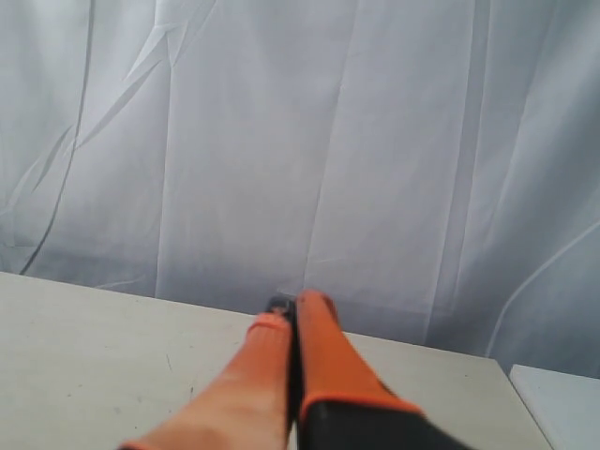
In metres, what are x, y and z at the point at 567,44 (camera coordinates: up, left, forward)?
(0.211, -0.352, 0.610)

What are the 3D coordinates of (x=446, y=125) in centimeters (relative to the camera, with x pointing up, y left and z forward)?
(11.5, -21.2, 66.4)

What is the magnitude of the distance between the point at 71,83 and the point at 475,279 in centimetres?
69.2

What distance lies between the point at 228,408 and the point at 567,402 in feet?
2.412

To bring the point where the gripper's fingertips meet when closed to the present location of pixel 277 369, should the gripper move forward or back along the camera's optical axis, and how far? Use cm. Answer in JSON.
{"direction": "back", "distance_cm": 3.9}

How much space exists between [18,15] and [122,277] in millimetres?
418

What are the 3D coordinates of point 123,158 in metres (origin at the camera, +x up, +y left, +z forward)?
(0.073, 0.271, 0.719)

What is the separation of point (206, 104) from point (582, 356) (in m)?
0.746

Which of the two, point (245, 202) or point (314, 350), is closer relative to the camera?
point (314, 350)

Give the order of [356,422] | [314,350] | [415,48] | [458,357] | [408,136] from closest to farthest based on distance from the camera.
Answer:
[356,422], [314,350], [415,48], [408,136], [458,357]

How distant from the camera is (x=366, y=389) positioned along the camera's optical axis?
0.076m

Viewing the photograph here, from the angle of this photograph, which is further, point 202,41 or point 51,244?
point 51,244

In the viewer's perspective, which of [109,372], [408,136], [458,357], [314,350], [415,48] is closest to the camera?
[314,350]

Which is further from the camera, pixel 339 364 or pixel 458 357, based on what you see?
pixel 458 357

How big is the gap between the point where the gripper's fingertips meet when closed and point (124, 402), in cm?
47.2

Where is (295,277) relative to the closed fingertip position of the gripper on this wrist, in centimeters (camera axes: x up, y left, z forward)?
(-8.7, 0.4, 65.0)

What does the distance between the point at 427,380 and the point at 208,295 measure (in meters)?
0.369

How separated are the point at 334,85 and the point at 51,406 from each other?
0.515m

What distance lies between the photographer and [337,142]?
68.4 cm

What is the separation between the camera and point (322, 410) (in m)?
0.069

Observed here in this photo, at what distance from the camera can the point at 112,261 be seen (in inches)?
30.53

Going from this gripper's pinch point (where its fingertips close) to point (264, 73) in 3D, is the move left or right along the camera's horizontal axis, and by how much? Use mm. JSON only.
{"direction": "left", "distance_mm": 47}

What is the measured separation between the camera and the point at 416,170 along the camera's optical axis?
0.693 metres

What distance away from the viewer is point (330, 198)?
0.720 meters

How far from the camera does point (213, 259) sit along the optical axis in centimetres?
76.4

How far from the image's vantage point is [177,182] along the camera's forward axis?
725mm

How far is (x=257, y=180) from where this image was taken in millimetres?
716
